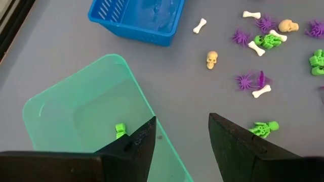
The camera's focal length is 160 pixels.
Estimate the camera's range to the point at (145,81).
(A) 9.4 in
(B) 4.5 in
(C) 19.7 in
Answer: (A) 9.4 in
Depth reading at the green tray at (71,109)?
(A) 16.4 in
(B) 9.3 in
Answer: (B) 9.3 in
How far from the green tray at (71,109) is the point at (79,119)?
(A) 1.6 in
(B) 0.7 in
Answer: (B) 0.7 in
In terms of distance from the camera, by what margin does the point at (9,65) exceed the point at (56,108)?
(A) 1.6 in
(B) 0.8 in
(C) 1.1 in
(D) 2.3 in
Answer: (A) 1.6 in
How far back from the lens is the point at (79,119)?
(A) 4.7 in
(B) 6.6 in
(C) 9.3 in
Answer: (C) 9.3 in
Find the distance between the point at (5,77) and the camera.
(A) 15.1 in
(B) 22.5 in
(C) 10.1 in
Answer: (C) 10.1 in
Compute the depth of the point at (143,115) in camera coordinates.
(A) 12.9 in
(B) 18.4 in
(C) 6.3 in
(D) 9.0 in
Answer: (D) 9.0 in
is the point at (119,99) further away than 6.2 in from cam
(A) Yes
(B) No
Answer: (A) Yes
